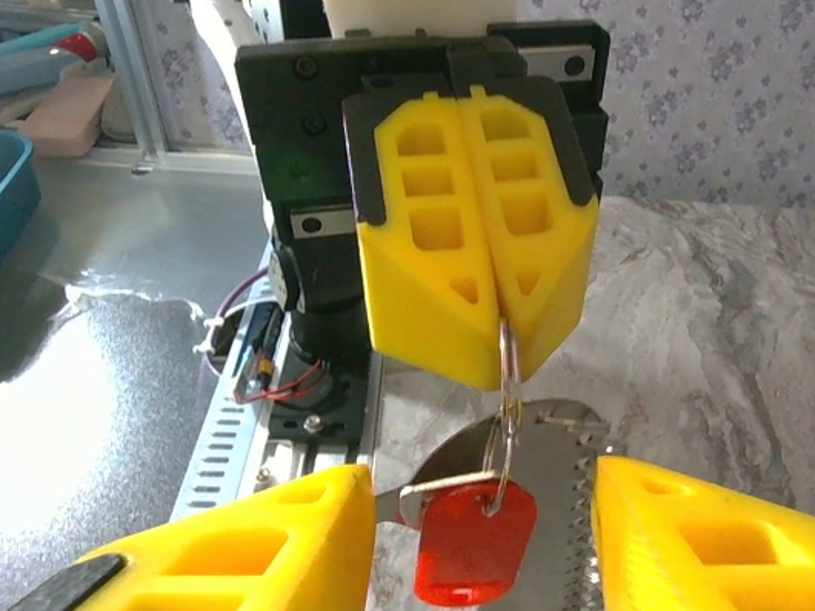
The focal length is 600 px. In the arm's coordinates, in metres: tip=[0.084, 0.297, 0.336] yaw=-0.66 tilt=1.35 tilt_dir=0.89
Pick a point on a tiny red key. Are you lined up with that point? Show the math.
Tiny red key: at (469, 557)
Spot straight below the gripper: (461, 593)
Error right in the image ≈ 0.001 m
Error up in the image ≈ 0.005 m
Image right, in the arm's axes = (cos(yaw), sin(yaw)) = (cos(-0.66), sin(-0.66)) = (0.790, -0.613)
Image up, in the arm's axes = (-sin(yaw), cos(yaw)) = (0.613, 0.790)
Move = error right * image right + error up * image up = 0.001 * (0.790, -0.613) + 0.005 * (0.613, 0.790) = (0.004, 0.003) m
Goal = tip + move = (0.084, 0.297) + (0.004, 0.003) = (0.088, 0.300) m
Length of the move = sqrt(0.004^2 + 0.003^2) = 0.005 m
Lined up (within 0.02 m)? 0.005 < 0.02, so yes
